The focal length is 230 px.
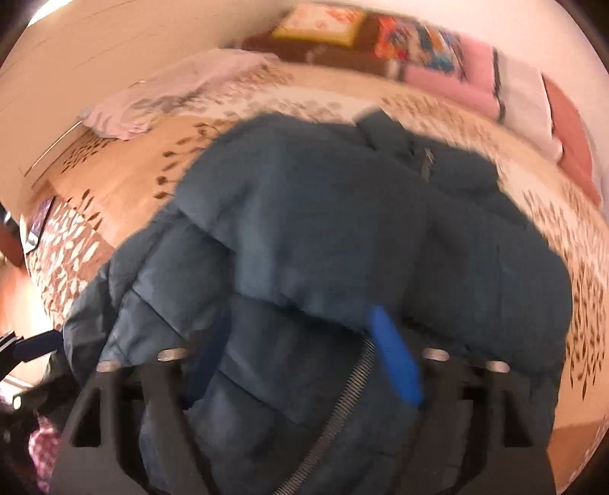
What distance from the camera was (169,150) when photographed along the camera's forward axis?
347mm

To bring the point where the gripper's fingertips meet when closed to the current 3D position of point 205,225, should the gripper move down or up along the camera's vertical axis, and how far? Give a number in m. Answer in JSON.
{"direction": "up", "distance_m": 0.058}

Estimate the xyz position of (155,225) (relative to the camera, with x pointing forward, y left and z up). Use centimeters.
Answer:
(21.2, 15.4, 2.6)

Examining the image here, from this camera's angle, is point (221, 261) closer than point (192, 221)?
Yes

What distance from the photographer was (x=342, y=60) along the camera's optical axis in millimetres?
642

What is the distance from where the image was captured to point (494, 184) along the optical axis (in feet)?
0.852

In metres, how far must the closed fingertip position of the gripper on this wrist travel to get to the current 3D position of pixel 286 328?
0.030

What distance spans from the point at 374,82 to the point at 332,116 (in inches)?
13.90

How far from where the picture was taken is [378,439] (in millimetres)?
110

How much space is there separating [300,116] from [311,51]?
0.568 metres

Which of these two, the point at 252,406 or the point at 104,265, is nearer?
the point at 252,406

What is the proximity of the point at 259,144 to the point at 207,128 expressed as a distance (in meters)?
0.250

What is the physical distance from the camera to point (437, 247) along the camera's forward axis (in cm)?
20.9

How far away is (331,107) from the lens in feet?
1.400

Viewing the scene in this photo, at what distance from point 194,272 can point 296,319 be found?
8.9 centimetres

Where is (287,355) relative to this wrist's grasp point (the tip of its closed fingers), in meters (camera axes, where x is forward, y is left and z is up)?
(0.010, 0.011, -0.031)

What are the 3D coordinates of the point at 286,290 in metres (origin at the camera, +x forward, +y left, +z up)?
(0.156, 0.010, -0.027)

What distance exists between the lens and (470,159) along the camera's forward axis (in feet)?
0.929

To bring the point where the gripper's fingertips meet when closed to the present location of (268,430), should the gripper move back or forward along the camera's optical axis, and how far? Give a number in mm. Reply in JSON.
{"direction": "back", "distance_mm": 20}

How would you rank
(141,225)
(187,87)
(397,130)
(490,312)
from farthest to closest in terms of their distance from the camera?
1. (187,87)
2. (397,130)
3. (141,225)
4. (490,312)

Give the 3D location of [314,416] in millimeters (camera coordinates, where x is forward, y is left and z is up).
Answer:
(120, -8, -104)

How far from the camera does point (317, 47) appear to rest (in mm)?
648

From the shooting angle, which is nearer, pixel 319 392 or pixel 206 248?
pixel 319 392

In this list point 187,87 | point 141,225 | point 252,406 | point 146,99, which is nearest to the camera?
point 252,406

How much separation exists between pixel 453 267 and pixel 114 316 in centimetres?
33.0

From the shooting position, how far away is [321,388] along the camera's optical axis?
5.13 inches

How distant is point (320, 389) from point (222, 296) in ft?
0.313
